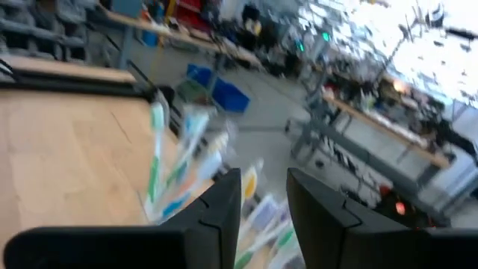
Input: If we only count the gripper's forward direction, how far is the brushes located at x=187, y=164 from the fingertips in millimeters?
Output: 164 mm
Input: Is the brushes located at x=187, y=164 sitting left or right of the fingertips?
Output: Left
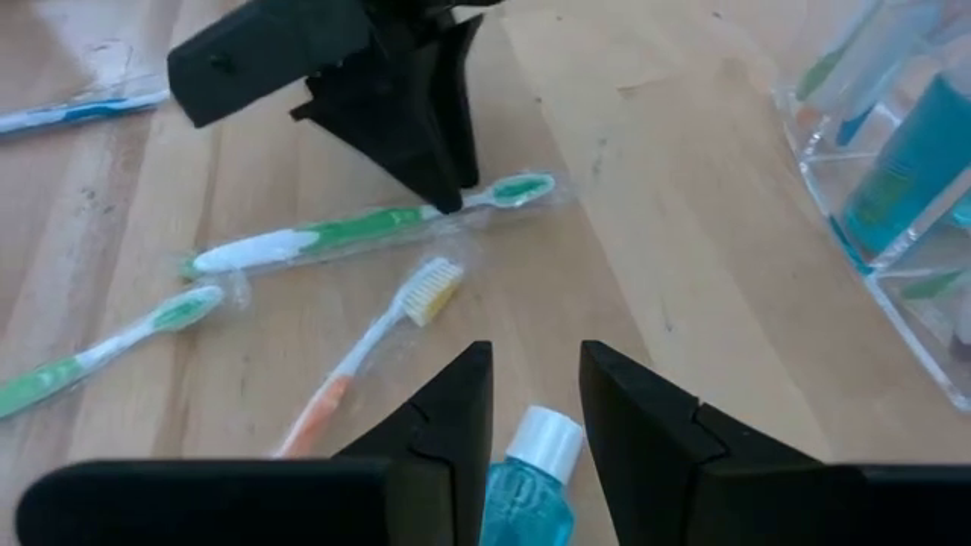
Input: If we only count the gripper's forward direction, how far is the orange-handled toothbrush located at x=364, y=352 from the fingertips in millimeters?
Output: 83 mm
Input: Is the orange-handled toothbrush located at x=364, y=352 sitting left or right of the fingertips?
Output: Left
